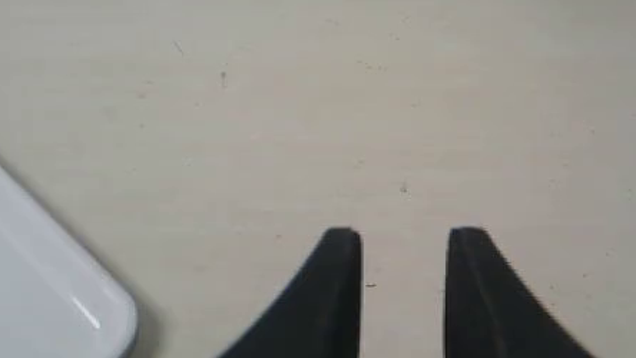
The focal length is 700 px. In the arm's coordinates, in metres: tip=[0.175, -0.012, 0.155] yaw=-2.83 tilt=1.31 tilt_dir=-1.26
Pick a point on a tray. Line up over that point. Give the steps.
Tray: pixel (25, 337)
Going straight down, the gripper lands: below the image
Offset right in the image ≈ -0.164 m
Offset up in the image ≈ 0.115 m
Image right, in the arm's axes = (cos(yaw), sin(yaw)) = (cos(-2.83), sin(-2.83)) = (-0.952, -0.307)
Image up, in the arm's axes = (-sin(yaw), cos(yaw)) = (0.307, -0.952)
Move = offset right × image right + offset up × image up = -0.164 × (-0.952, -0.307) + 0.115 × (0.307, -0.952) = (0.191, -0.059) m
Goal = tip + move = (0.175, -0.012) + (0.191, -0.059) = (0.366, -0.071) m
Length of the move = √(0.191² + (-0.059)²) = 0.200 m
Lined up before moving (within 0.02 m)? 0.200 ≥ 0.02, so no
